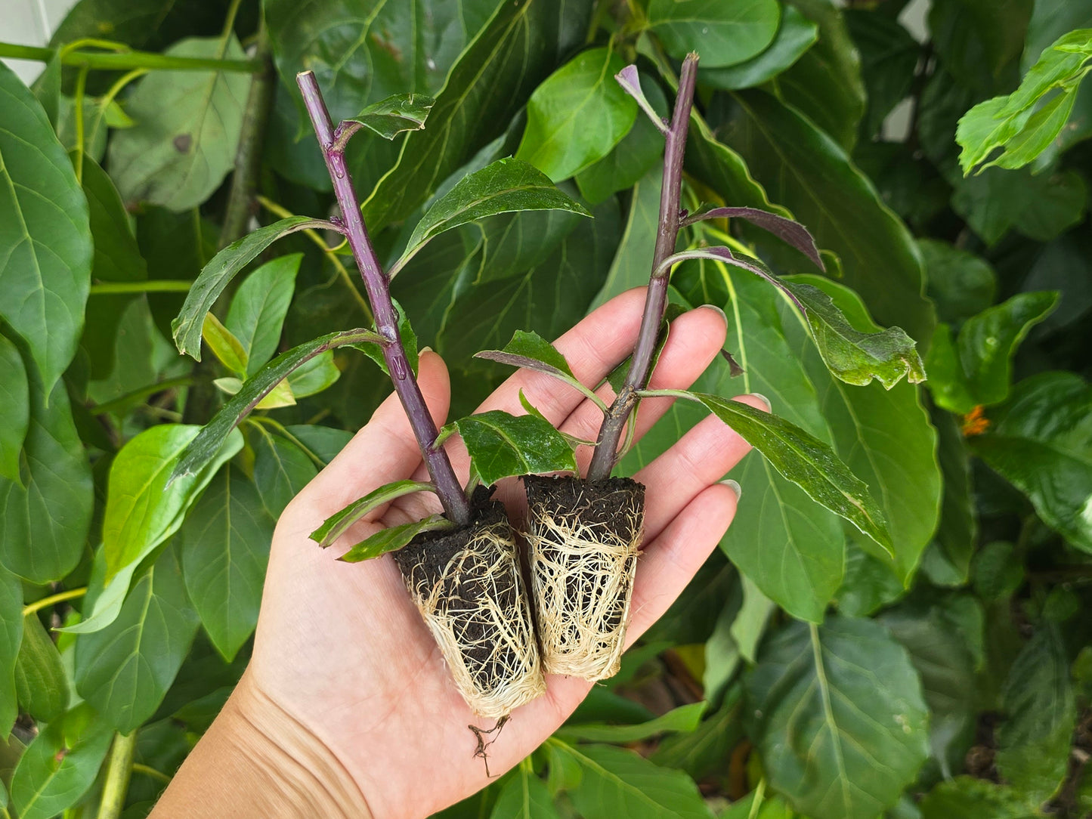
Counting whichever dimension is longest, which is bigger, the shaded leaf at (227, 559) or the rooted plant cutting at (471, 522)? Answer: the rooted plant cutting
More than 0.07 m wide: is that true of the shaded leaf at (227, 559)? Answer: no
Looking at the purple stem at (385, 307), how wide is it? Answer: about 0.005 m
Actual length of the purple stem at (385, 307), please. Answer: about 0.120 m
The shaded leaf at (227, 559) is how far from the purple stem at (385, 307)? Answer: about 0.114 m
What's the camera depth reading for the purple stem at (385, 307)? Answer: about 0.269 m
